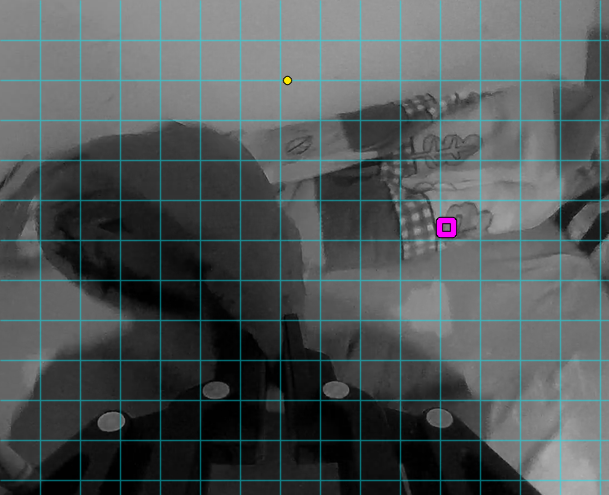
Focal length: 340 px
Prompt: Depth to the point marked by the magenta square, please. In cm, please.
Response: 48.0 cm

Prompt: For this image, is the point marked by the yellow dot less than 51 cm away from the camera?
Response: no

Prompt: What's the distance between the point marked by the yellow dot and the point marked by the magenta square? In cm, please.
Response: 61.4 cm

